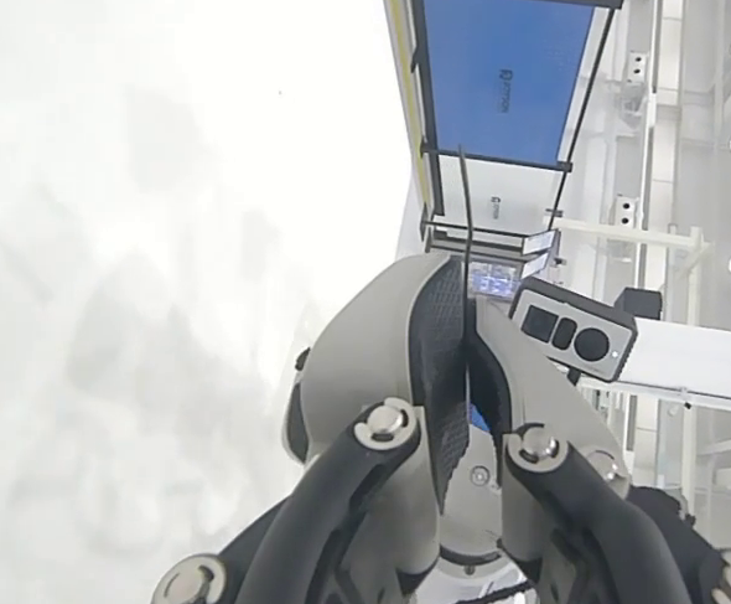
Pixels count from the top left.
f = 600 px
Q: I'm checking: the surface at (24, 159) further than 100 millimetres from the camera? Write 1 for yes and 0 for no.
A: 1
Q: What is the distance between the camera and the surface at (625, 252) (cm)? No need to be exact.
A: 506 centimetres.
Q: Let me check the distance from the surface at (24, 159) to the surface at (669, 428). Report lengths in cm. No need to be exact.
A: 535 centimetres.
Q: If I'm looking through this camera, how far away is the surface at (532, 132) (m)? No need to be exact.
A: 3.07 metres.
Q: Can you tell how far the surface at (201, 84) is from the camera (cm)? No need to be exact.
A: 29 centimetres.
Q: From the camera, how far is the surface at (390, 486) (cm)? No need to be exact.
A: 9 centimetres.
